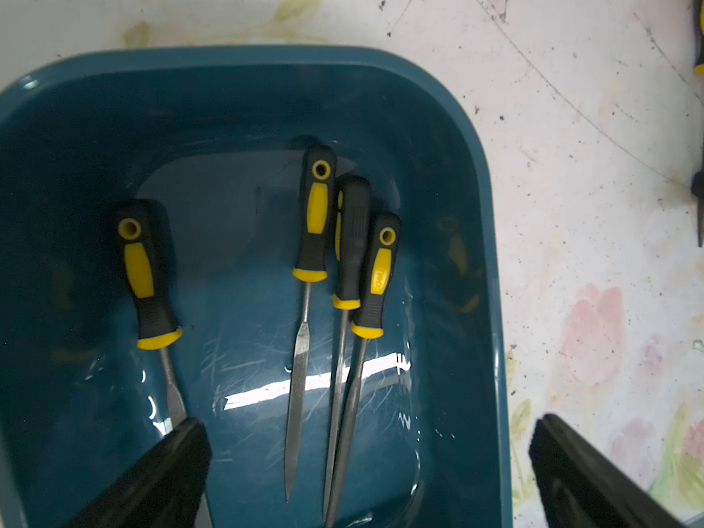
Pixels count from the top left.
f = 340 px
You point straight at the teal plastic storage box located at x=484, y=210 after moving forty-three millimetres right and forty millimetres up.
The gripper's remaining advance to be level with the teal plastic storage box located at x=484, y=210 is fifty-eight millimetres.
